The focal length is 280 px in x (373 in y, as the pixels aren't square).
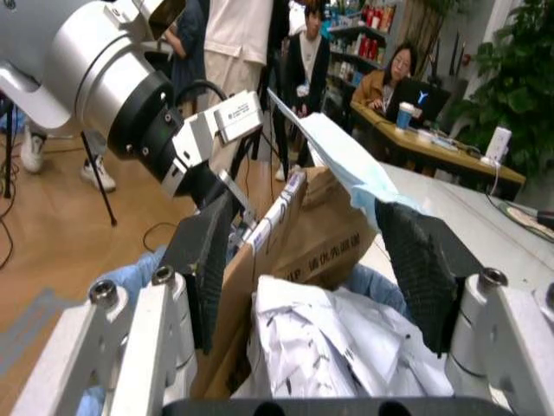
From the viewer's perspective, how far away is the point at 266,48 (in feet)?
4.13

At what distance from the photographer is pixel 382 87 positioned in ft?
7.66

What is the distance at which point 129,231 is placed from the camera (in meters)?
1.66

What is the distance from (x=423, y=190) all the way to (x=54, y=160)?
2396mm

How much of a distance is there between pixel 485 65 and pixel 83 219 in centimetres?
323.2

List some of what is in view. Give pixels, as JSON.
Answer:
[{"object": "torn brown cardboard box", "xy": [325, 243]}]

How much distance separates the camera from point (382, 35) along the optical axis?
2.80m

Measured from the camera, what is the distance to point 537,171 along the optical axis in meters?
2.37

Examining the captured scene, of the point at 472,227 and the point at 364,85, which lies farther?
the point at 364,85

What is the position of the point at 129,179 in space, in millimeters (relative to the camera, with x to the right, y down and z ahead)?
(-1099, -159, 2095)

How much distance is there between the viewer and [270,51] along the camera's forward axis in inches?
52.35

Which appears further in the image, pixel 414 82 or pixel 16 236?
pixel 414 82

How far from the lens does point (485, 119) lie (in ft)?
7.64

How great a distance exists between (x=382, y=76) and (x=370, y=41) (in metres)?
0.71

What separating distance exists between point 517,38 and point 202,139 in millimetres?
3020

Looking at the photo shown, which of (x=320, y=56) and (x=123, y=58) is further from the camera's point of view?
(x=320, y=56)

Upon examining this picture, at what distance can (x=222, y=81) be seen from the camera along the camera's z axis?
1.27m

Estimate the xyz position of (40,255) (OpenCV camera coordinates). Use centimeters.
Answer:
(-115.4, 17.4, 135.4)
